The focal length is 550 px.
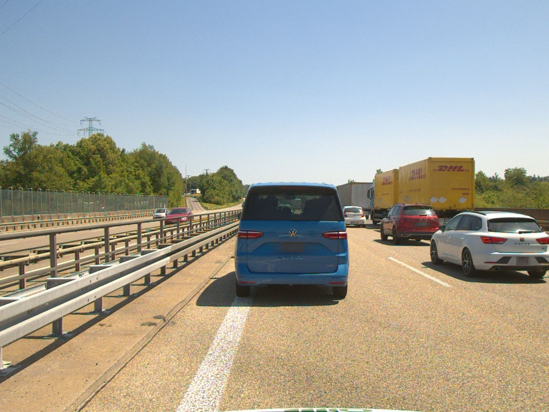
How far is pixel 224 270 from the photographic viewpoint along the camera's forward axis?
13.0 m

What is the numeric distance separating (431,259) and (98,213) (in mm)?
63921

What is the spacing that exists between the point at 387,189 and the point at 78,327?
35690 mm

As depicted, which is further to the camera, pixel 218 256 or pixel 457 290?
pixel 218 256

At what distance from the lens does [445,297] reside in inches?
369

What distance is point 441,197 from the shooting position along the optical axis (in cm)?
2953

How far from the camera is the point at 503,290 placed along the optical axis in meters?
10.1

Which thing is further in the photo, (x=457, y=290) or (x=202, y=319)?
(x=457, y=290)

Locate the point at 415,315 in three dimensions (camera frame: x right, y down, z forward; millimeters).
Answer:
(1988, 1473, 7742)

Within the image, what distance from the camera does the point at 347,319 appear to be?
7587 mm

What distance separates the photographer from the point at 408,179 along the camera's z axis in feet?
111

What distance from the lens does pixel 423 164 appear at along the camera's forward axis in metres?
30.3

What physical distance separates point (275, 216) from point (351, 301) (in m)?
1.79

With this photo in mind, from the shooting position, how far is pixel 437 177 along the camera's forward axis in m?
29.5

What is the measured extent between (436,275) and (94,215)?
215 ft

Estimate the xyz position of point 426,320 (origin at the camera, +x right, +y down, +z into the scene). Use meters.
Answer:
(2.07, 1.49, 7.47)

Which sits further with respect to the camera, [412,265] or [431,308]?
[412,265]

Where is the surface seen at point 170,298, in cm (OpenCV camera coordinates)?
(-162, 137, 871)

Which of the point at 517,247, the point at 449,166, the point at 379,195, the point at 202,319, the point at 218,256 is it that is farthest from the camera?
the point at 379,195

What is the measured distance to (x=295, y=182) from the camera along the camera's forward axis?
935 centimetres

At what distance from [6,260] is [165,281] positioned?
282 centimetres

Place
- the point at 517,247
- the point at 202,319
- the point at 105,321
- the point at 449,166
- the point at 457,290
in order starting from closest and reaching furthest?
the point at 105,321 < the point at 202,319 < the point at 457,290 < the point at 517,247 < the point at 449,166

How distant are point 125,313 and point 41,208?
5340 cm
